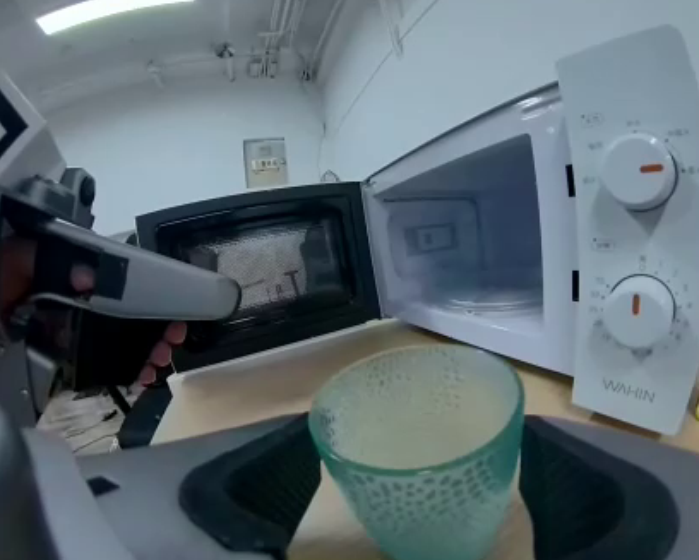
Q1. How far away from the viewer does point [403, 122] sit? Give it in millimeters.
A1. 1394 mm

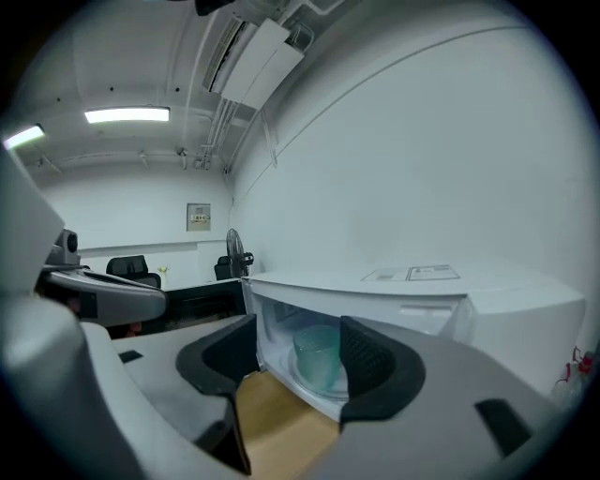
Q2. How far away from the viewer does point [362, 140] sit? Give it in millimeters.
A2. 708 mm

